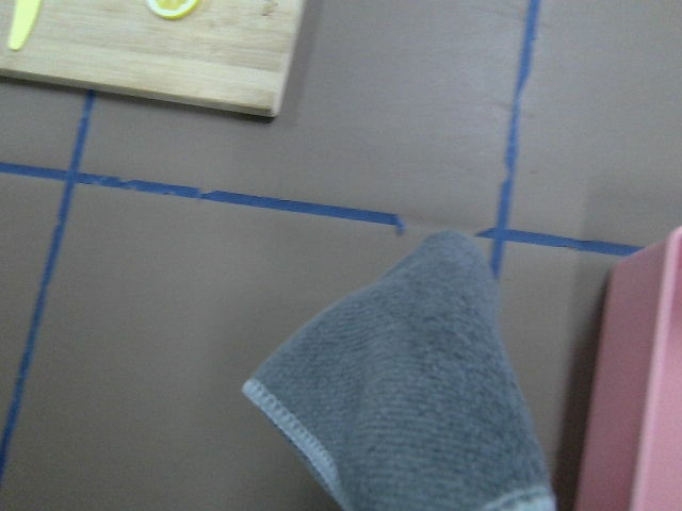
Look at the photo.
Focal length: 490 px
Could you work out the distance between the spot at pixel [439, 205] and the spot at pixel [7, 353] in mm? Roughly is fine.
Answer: 411
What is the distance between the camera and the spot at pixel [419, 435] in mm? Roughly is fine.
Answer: 165
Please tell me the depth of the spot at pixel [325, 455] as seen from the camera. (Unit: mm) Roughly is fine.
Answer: 201
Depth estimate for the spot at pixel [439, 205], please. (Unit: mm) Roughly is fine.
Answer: 430
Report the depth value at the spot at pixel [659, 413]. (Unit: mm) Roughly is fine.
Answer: 390
